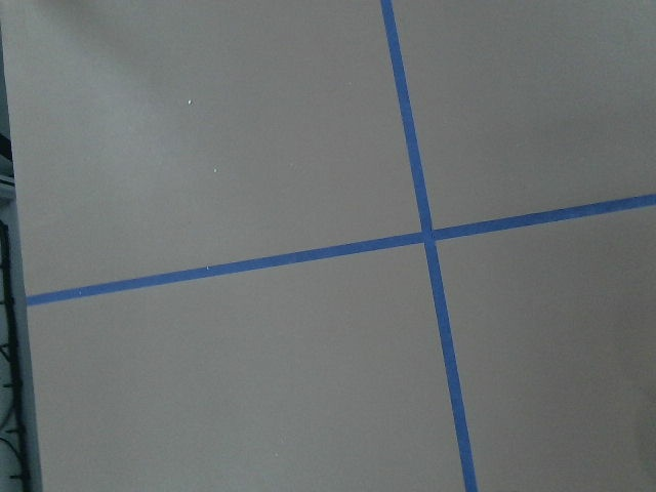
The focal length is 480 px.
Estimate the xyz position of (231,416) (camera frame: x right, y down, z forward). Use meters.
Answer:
(-0.083, 0.143, 0.405)

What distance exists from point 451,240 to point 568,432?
0.187 meters

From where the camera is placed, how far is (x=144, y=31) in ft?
1.408

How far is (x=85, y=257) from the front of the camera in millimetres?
417

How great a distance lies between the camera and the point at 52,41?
16.99 inches

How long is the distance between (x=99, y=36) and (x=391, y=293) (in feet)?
1.144

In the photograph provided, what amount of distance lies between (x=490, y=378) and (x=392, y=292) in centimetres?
10.9

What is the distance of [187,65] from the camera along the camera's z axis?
1.398 feet

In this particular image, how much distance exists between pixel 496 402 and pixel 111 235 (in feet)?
1.183

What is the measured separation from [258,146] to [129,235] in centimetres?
13.7

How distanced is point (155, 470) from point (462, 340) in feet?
0.928

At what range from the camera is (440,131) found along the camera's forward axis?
41.7 centimetres

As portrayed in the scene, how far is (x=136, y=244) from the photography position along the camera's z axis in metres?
0.416

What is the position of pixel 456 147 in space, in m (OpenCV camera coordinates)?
(0.112, -0.089, 0.416)

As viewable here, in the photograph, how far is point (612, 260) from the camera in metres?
0.406

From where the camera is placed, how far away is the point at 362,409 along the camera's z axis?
1.321 ft

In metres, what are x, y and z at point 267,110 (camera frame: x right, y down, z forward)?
(-0.054, -0.123, 0.422)

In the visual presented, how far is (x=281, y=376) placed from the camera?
40.6 centimetres
